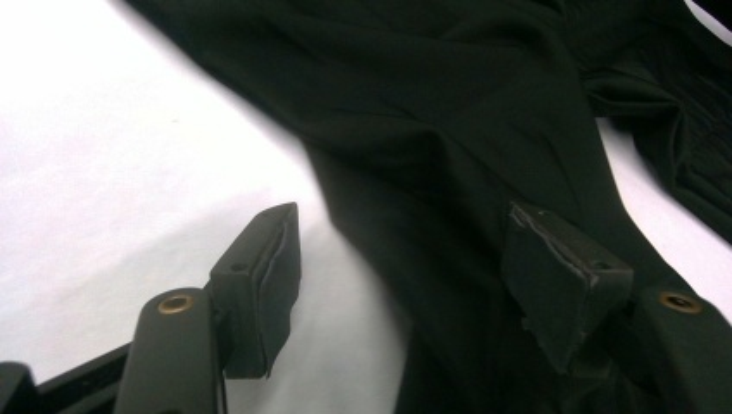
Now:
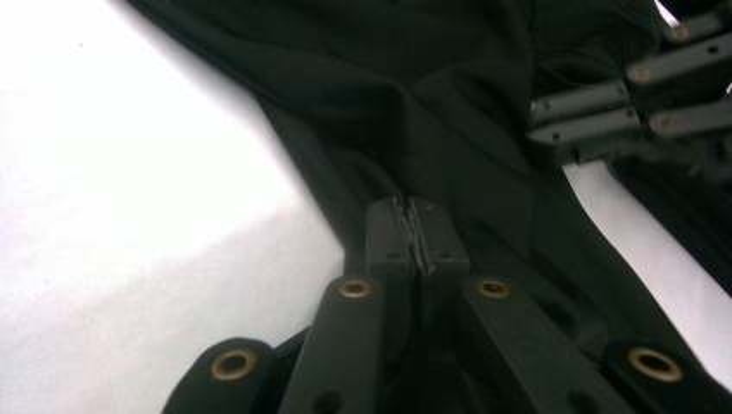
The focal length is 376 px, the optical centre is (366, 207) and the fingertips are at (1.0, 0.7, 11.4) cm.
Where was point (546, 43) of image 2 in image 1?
[582, 64]
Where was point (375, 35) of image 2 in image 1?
[419, 78]
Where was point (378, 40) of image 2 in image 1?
[422, 82]
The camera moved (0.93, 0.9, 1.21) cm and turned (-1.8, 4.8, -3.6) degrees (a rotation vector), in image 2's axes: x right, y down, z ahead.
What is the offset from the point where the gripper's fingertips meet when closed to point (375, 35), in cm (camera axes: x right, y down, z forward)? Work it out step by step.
In image 1: (419, 78)
Lens distortion: small
Corrected for the turn = (419, 78) rotated by (1.8, -4.8, 3.6) degrees = (396, 69)
Parallax in y = 69 - 35 = 34 px
Pixels from centre = 69 - 207 = -138 px
Depth = (focal length * move down - pixels from centre * move ahead) / parallax = (376 * 0.9 - (-138) * 1.21) / 34 = (338.4 - (-166.98)) / 34 = 505.38 / 34 = 14.9 cm
Right of the camera = (x - centre x) * depth / focal length = (375 - 366) * 14.9 / 376 = 0.4 cm
Down from the camera = (y - centre y) * depth / focal length = (35 - 207) * 14.9 / 376 = -6.8 cm
Offset = (right, down, depth) - fingertips = (0.4, -6.8, 14.9) - (1.0, 0.7, 11.4) = (-0.6, -7.5, 3.5) cm
Is that point where the fingertips would close? no
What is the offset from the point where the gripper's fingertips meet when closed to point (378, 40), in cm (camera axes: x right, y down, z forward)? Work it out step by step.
In image 1: (422, 82)
Lens distortion: small
Corrected for the turn = (422, 82) rotated by (1.8, -4.8, 3.6) degrees = (399, 73)
Parallax in y = 73 - 40 = 33 px
Pixels from centre = 73 - 207 = -134 px
Depth = (focal length * move down - pixels from centre * move ahead) / parallax = (376 * 0.9 - (-134) * 1.21) / 33 = (338.4 - (-162.14)) / 33 = 500.54 / 33 = 15.2 cm
Right of the camera = (x - centre x) * depth / focal length = (378 - 366) * 15.2 / 376 = 0.5 cm
Down from the camera = (y - centre y) * depth / focal length = (40 - 207) * 15.2 / 376 = -6.8 cm
Offset = (right, down, depth) - fingertips = (0.5, -6.8, 15.2) - (1.0, 0.7, 11.4) = (-0.5, -7.5, 3.8) cm
Is that point where the fingertips would close? no
